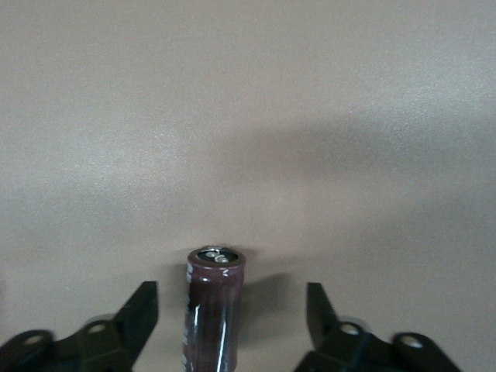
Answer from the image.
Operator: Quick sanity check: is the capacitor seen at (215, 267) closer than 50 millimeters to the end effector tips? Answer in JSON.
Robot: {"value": true}
